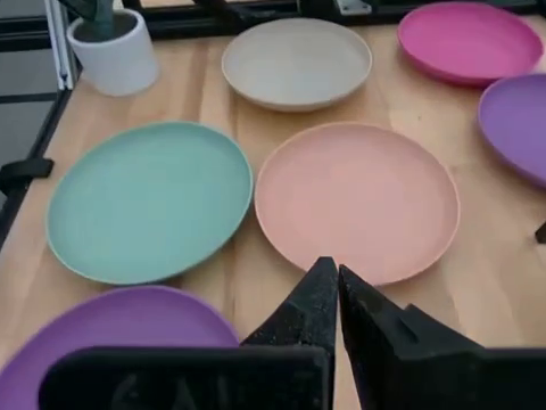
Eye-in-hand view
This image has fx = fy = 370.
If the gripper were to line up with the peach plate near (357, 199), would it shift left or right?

Right

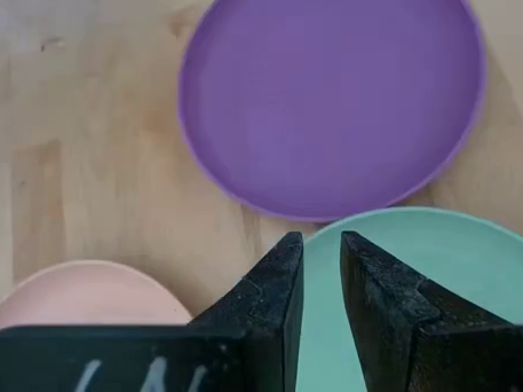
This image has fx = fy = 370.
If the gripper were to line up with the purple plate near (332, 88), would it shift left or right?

Right

